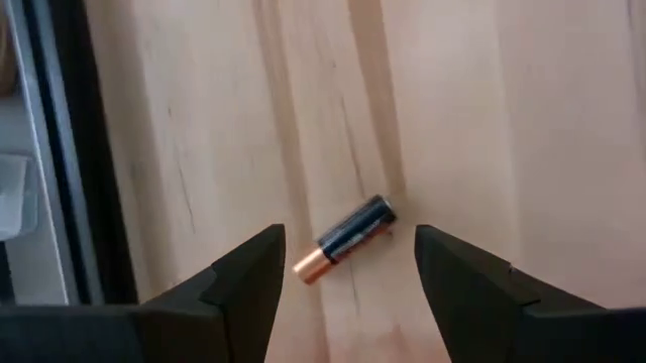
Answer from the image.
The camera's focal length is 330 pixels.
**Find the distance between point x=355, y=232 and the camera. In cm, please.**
Its depth is about 13.9 cm.

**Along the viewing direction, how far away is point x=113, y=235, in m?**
About 0.164 m from the camera.

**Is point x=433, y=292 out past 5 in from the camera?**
no

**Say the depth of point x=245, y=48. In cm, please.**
Close to 14.6 cm.

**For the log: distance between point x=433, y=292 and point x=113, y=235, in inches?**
I get 6.1 in.

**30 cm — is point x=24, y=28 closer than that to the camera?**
yes

